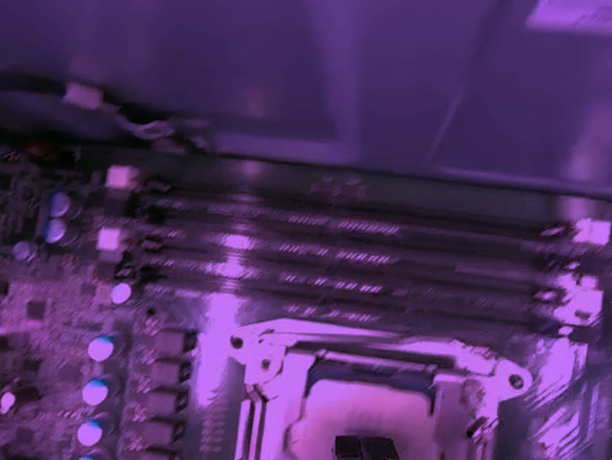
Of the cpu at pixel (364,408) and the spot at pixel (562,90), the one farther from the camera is the cpu at pixel (364,408).
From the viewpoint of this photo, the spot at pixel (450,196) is 17.2 cm away.
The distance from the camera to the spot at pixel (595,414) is 16.1 cm.
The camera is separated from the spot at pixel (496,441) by 16.2 cm.
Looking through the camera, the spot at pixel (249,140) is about 17.7 cm away.
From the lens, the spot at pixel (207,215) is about 18.2 cm away.
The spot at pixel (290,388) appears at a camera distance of 16.8 cm.
